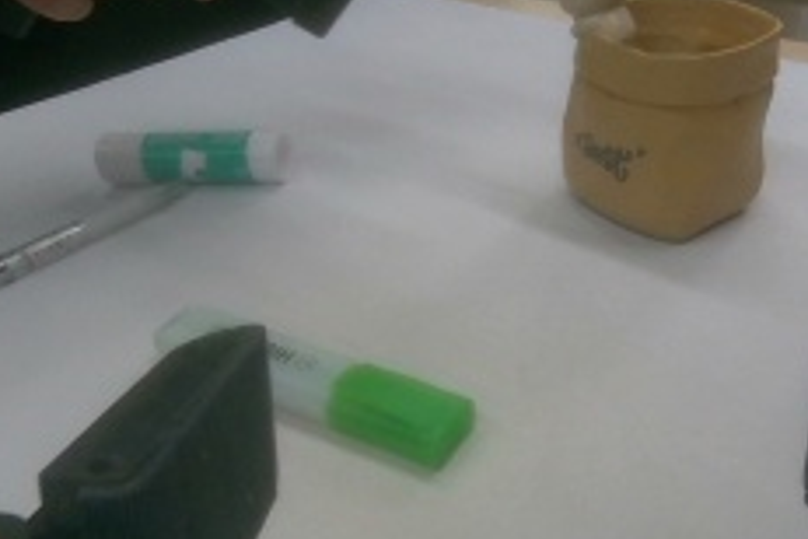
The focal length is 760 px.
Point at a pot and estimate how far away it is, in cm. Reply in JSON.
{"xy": [673, 110], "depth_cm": 27.4}
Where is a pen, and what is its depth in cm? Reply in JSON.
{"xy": [12, 267], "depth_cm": 32.4}
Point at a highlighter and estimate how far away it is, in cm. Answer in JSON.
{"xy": [344, 400], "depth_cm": 23.2}
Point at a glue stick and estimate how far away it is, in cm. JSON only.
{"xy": [194, 159], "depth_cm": 37.0}
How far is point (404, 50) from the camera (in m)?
0.520
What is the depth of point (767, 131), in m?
0.385
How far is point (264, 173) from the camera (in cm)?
37.2
